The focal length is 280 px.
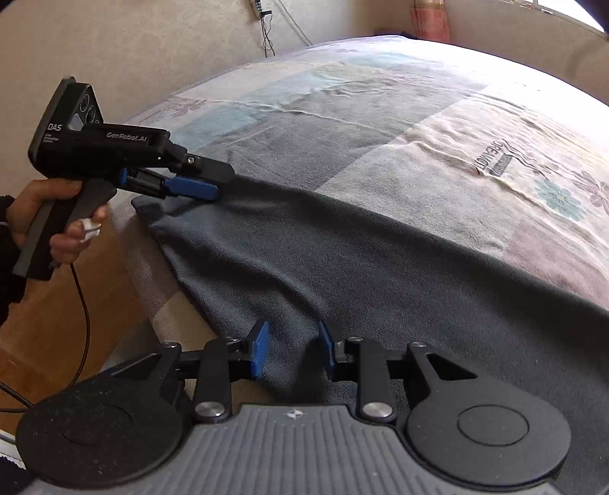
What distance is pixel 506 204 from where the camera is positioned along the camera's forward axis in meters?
0.208

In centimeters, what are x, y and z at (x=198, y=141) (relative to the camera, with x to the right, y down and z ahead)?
(-16.0, -19.9, 41.7)

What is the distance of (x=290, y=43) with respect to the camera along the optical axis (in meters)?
1.474

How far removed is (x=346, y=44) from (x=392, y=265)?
120.1cm

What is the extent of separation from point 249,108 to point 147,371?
514 millimetres

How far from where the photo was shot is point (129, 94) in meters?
1.088

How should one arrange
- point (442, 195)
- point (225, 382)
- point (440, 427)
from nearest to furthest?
1. point (440, 427)
2. point (225, 382)
3. point (442, 195)

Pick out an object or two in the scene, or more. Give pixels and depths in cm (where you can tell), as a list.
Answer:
- patchwork bedsheet (438, 145): 28.1 cm
- cable (87, 327)
- dark grey garment (343, 267): 19.1 cm
- wooden floor (57, 324): 87.6 cm

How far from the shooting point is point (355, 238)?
202 millimetres

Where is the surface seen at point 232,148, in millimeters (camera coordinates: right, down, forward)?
(-87, -157, 363)

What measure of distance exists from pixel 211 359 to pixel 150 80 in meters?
1.605

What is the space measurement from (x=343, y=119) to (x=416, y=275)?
0.916 feet

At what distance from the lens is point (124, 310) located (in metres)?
0.856

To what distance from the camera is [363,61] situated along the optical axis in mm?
618

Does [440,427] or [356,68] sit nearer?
[440,427]

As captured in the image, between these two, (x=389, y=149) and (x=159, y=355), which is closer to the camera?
(x=159, y=355)

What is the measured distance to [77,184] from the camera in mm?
186

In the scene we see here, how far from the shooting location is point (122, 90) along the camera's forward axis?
1.049 metres
